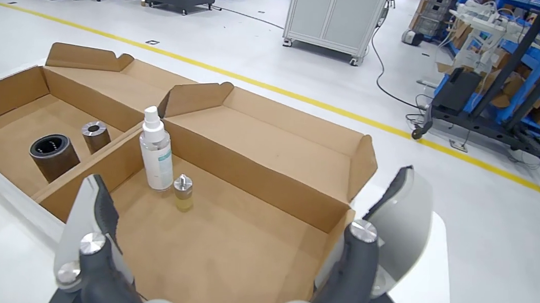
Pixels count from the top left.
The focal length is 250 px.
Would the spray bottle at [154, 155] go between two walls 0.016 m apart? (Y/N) N.
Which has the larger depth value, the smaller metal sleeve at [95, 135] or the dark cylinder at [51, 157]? The smaller metal sleeve.
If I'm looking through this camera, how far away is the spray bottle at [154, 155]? 0.336 m.
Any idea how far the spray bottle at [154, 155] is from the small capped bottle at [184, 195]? 0.069 m.
